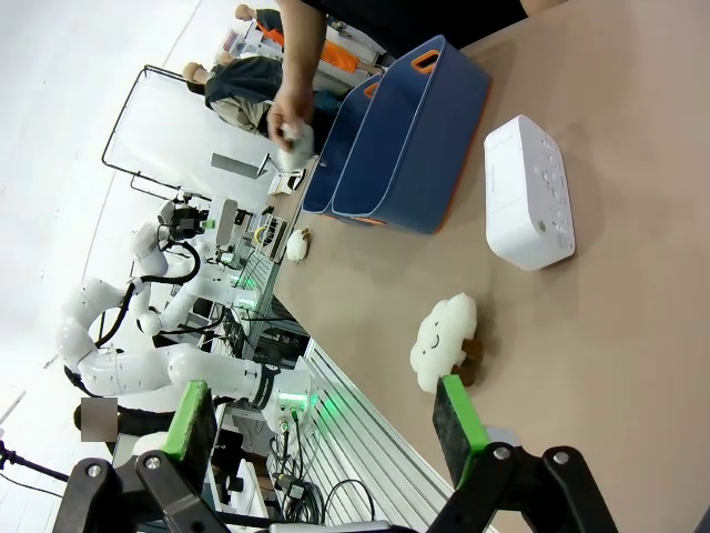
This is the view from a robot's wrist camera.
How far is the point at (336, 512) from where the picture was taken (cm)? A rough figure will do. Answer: Its depth is about 77 cm.
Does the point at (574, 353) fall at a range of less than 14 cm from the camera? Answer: No
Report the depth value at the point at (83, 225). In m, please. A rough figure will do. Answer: The camera is 4.00 m from the point at (83, 225).
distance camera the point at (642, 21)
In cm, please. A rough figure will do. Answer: Looks like 28 cm.
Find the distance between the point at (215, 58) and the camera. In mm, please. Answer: Approximately 4230 mm.
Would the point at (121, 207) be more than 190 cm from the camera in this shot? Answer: Yes
